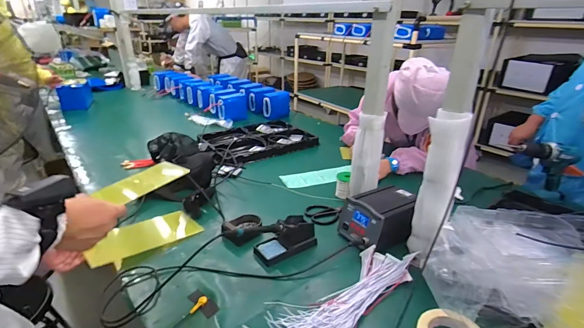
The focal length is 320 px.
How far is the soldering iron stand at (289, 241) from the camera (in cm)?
80.0
